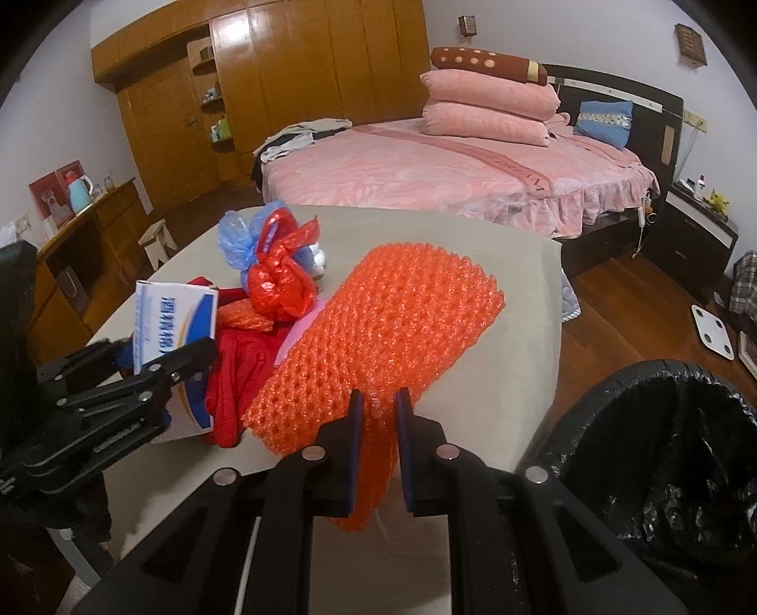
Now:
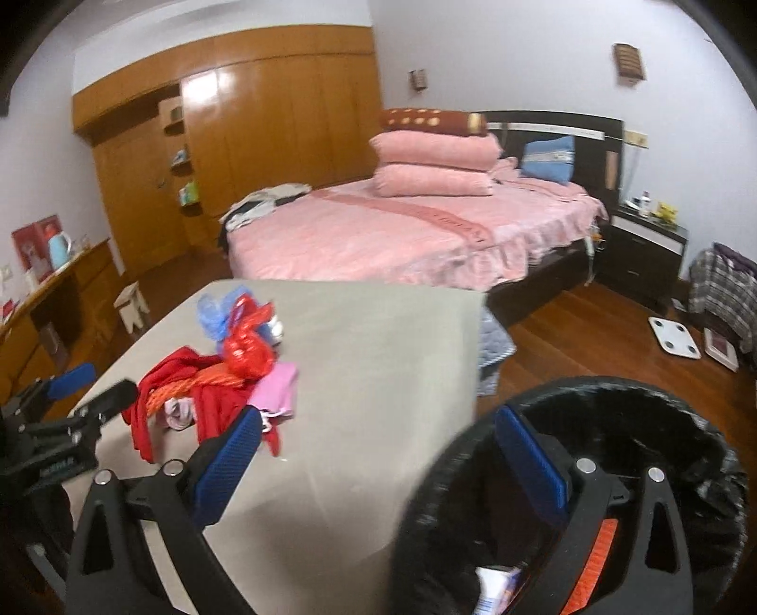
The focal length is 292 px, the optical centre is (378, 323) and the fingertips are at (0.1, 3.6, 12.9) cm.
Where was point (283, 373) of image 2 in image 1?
[325, 313]
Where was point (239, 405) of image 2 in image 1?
[265, 358]
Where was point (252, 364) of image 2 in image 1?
[286, 301]
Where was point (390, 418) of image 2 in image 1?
[473, 382]
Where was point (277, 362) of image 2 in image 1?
[318, 300]
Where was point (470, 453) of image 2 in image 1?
[579, 440]
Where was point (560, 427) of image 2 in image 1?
[651, 418]
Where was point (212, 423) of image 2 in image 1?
[226, 384]
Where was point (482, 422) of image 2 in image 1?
[588, 399]
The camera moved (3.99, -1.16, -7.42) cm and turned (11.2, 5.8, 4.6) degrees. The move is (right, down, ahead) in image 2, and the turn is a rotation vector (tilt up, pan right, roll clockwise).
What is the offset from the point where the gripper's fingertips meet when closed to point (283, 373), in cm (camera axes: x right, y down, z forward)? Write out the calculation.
Match in image 1: (325, 313)
Lens distortion: too large to triangulate
Depth ≈ 29.7 cm
Right of the camera ≈ -10.2 cm
Down from the camera ≈ 5.3 cm
From the fingertips = (right, down, depth) - fingertips = (-10.2, 5.3, 29.7) - (0.1, 3.6, 12.9) = (-10.3, 1.7, 16.8) cm
Between the fingers? no
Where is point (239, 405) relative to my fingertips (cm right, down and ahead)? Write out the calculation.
Match in image 1: (265, 358)
Lens distortion: too large to triangulate
Depth ≈ 24.5 cm
Right of the camera ≈ -13.2 cm
Down from the camera ≈ 7.7 cm
From the fingertips = (right, down, depth) - fingertips = (-13.2, 7.7, 24.5) - (0.1, 3.6, 12.9) = (-13.3, 4.1, 11.6) cm
Between the fingers? no
